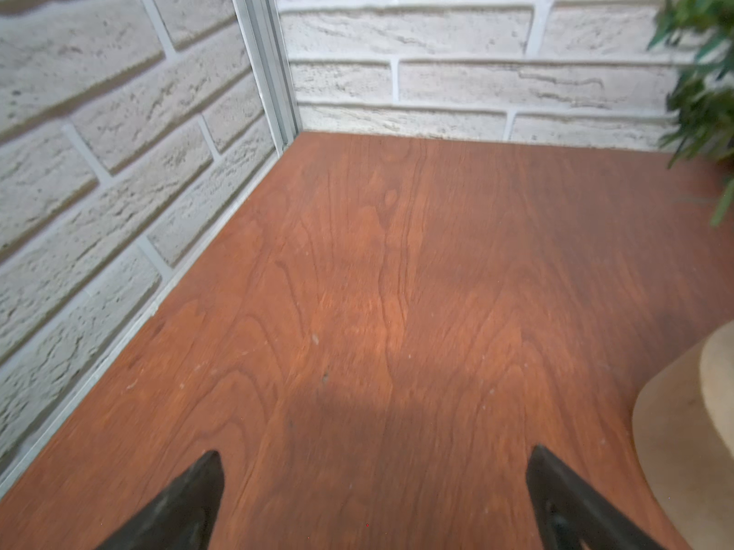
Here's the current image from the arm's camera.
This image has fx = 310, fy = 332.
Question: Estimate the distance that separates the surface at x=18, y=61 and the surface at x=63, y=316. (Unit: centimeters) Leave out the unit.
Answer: 14.5

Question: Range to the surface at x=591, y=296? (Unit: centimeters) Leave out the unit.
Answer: 20.9

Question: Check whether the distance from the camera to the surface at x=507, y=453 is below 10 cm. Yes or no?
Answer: No.

